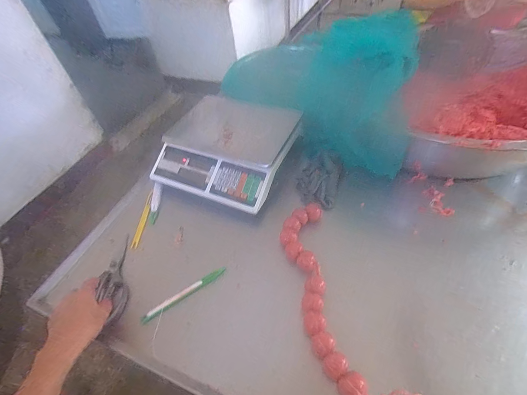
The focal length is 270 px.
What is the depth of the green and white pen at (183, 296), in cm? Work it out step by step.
Edge pixels: (141, 320), (225, 268)
Real span parallel to the image plane ≈ 19.4 cm
Span in the image = √((225 - 141)² + (320 - 268)²) = 99 px
Depth = focal length × real span / span in the image = 270 × 19.4 / 99 = 52.9 cm
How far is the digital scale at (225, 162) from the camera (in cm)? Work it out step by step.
Edge pixels: (161, 138), (296, 138)
Real span parallel to the image plane ≈ 36.0 cm
Span in the image = 296 - 161 = 135 px
Depth = focal length × real span / span in the image = 270 × 36.0 / 135 = 72.0 cm
